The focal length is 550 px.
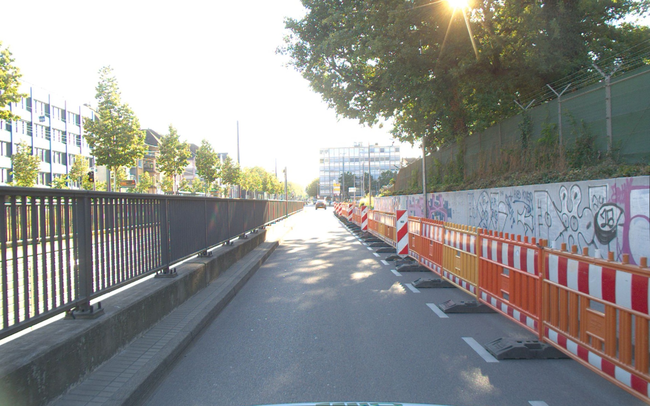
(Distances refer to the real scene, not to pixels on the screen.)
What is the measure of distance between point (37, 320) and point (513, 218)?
1210 centimetres

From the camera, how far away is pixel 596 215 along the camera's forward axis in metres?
9.83

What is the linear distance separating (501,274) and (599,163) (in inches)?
274

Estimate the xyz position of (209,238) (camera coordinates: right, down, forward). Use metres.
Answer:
(-2.19, 0.67, 9.86)

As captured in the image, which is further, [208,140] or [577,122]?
[208,140]

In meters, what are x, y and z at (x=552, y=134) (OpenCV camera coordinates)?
(6.23, -1.74, 15.31)

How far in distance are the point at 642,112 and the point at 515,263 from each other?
6.64 metres

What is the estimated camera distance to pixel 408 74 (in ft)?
61.3

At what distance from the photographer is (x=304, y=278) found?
418 inches

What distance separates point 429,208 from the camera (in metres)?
24.6

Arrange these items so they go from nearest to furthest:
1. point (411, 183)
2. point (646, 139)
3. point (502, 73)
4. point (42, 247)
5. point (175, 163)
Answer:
1. point (42, 247)
2. point (646, 139)
3. point (502, 73)
4. point (175, 163)
5. point (411, 183)

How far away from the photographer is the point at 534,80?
18.3 m

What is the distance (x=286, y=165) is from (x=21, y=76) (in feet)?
68.9

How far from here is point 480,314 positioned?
7353mm

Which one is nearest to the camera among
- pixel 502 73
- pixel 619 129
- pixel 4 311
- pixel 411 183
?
pixel 4 311

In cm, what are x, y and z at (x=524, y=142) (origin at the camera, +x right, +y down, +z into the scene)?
(613, -173, 1730)

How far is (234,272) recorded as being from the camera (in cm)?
1034

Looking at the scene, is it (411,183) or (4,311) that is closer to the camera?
(4,311)

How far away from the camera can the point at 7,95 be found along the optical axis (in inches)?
541

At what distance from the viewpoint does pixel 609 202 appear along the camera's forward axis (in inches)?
363

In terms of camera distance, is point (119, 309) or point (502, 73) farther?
point (502, 73)

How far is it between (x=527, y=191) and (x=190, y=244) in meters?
8.23

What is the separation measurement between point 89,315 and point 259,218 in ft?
44.7
